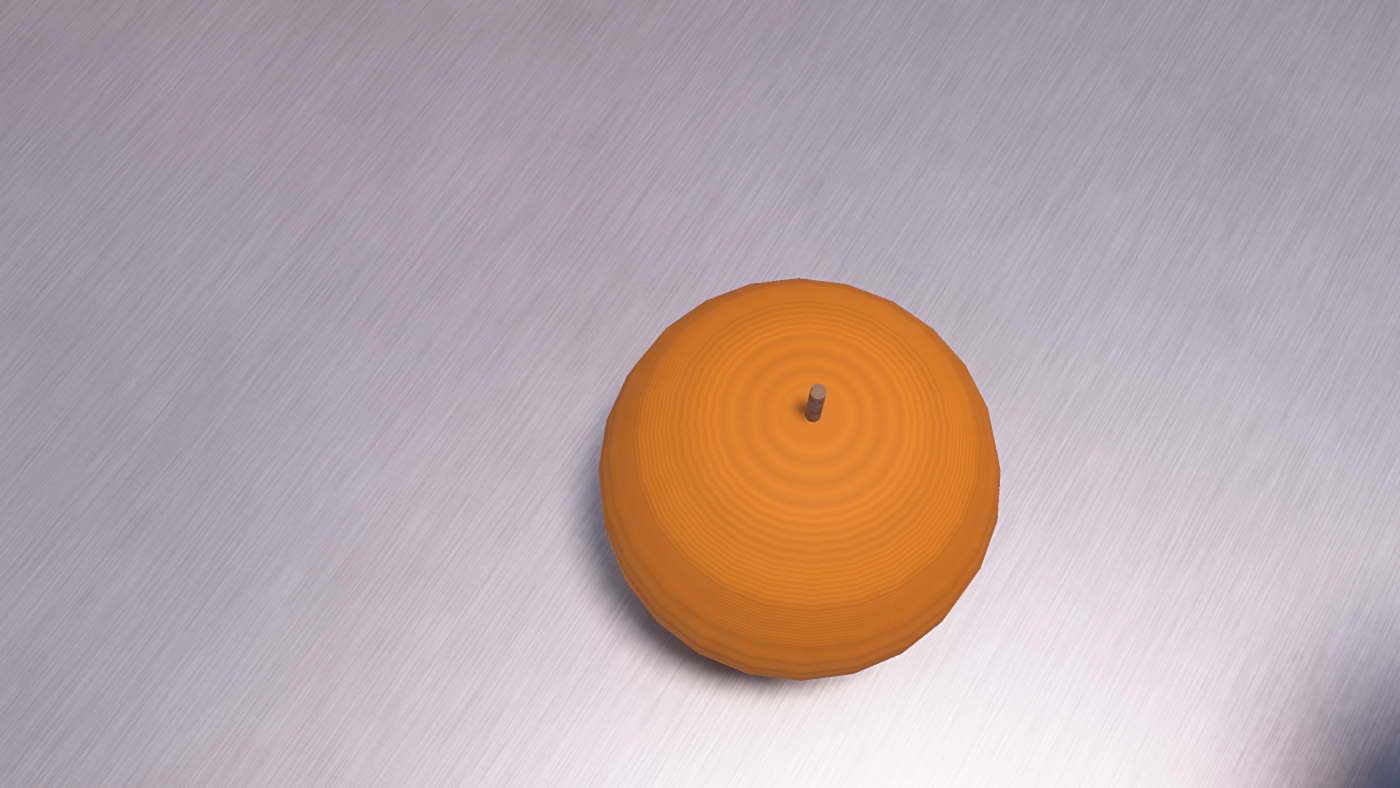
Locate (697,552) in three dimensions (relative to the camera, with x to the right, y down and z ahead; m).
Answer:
(0.000, 0.025, 0.239)

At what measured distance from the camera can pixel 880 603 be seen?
0.240 metres

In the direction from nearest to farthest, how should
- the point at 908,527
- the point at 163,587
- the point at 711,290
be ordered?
the point at 908,527 → the point at 163,587 → the point at 711,290

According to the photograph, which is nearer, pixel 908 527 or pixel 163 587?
pixel 908 527

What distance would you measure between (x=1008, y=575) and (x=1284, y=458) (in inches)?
2.43

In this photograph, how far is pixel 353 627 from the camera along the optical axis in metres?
0.289

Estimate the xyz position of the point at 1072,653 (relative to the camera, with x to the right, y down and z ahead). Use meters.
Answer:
(0.071, 0.049, 0.288)

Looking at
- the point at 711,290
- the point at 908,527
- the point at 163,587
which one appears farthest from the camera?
the point at 711,290

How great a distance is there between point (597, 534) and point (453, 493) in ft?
0.097

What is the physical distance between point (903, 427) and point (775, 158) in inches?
4.13

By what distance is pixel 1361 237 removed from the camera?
0.321 m

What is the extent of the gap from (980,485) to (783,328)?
41mm

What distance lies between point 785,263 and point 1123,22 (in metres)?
0.097

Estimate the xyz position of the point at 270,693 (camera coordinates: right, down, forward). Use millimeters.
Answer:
(-80, 56, 284)

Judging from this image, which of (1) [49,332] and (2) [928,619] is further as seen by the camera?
(1) [49,332]

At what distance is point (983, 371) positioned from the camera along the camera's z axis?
309 mm

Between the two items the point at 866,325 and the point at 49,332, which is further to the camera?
the point at 49,332

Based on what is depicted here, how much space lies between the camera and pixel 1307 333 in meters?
0.313

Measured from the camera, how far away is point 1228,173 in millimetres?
326

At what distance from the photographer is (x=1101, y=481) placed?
30.1cm

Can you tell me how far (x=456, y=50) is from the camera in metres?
0.334

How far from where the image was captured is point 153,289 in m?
0.313
